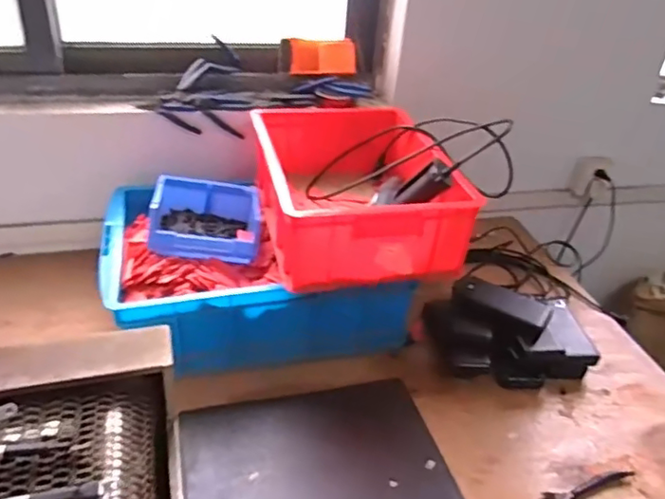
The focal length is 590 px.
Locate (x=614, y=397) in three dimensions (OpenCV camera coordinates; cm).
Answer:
(46.0, 24.2, 95.6)

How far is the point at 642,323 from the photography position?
1.515m

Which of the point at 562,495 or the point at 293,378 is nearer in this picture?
the point at 562,495

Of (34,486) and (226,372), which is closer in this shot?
(34,486)

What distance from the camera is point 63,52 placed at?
106.9 centimetres

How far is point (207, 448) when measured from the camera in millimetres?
815

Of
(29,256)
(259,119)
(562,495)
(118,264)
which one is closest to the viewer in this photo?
(562,495)

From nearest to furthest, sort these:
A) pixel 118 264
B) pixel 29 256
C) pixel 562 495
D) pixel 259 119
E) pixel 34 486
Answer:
pixel 34 486 < pixel 562 495 < pixel 118 264 < pixel 259 119 < pixel 29 256

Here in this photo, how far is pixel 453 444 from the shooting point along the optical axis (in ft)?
2.807

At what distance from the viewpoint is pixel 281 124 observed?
110.1 cm

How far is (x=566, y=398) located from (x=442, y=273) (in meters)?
0.295

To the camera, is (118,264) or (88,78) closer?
(118,264)

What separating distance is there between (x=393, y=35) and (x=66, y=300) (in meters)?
0.816

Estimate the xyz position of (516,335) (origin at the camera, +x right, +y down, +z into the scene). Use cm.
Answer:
(30.1, 14.0, 95.9)

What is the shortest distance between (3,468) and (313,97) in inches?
32.31

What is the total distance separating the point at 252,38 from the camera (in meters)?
1.172

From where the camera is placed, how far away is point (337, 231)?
0.825 m

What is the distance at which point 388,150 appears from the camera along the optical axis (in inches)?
44.53

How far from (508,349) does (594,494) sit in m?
0.243

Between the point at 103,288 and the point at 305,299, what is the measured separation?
0.294m

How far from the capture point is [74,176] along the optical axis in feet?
4.487

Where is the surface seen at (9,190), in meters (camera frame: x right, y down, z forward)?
(-0.712, -0.131, 1.292)

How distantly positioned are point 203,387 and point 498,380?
47.3cm
